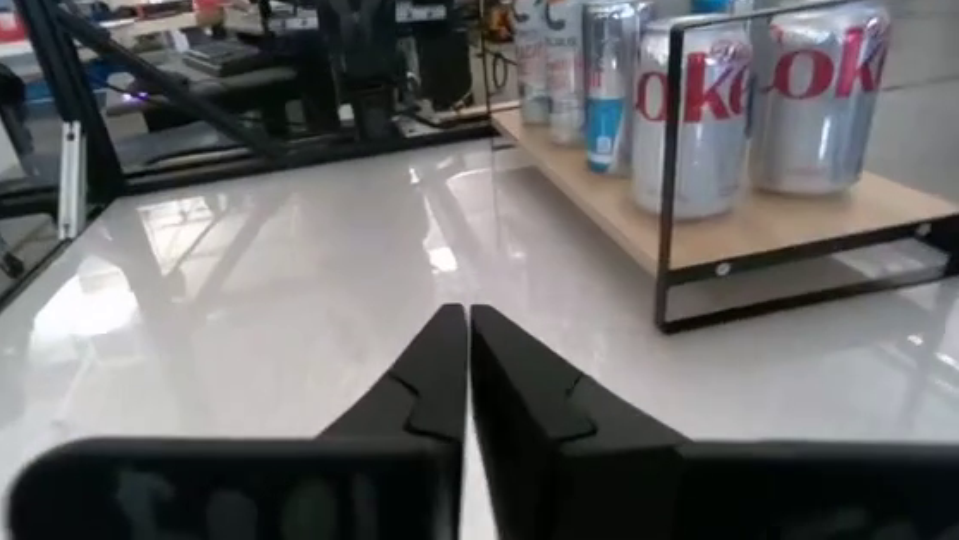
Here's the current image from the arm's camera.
The estimated depth of the can @ <621, 12> from the camera is 411 millimeters.
From one end to the other, the canned beverage @ <830, 40> is roughly 115 millimeters.
